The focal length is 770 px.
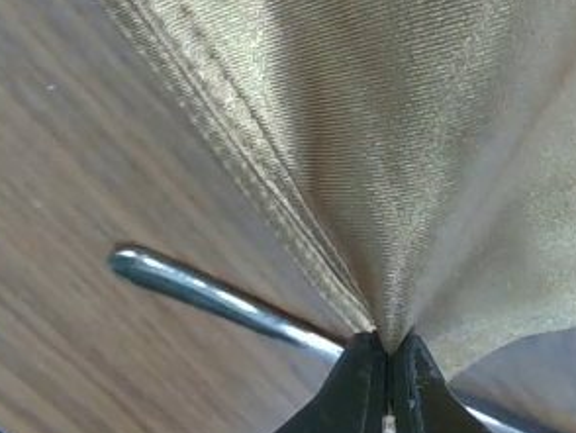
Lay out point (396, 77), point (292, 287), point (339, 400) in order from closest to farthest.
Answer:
point (339, 400), point (396, 77), point (292, 287)

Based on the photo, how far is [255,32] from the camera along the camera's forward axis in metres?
0.134

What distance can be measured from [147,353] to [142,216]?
0.167 ft

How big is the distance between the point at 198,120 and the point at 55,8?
1.20 inches

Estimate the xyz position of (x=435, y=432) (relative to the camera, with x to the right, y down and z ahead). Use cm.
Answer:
(1.8, 2.6, 8.9)

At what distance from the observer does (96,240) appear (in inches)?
7.15

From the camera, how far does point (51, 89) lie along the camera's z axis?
155mm

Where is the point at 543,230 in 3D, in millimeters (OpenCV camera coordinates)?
(49, 3, 143)

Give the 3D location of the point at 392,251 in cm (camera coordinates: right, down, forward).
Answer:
(2.0, 0.7, 14.6)

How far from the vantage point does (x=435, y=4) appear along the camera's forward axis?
0.403 ft

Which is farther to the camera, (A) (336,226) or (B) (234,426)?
(B) (234,426)

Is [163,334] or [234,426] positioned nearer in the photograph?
[163,334]

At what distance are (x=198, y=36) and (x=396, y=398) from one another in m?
0.072

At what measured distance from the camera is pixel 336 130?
0.139 meters

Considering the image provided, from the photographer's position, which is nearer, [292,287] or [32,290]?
[292,287]

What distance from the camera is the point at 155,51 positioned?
0.464ft

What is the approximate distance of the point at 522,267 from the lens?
0.149 metres

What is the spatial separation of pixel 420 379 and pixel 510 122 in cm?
5.1

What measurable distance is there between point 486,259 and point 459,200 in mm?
15

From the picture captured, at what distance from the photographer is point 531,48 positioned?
124 millimetres

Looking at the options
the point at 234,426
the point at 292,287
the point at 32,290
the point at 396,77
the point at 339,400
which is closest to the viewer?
the point at 339,400

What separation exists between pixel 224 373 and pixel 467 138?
4.03 inches

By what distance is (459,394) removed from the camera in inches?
7.52
